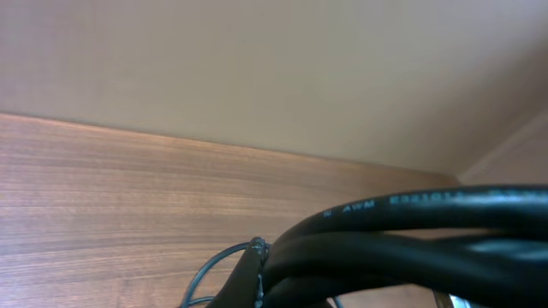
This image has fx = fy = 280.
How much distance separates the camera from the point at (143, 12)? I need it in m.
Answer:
0.392
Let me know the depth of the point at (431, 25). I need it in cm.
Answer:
50.4
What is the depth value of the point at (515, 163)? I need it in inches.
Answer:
31.4
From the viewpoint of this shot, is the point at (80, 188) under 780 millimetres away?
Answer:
yes
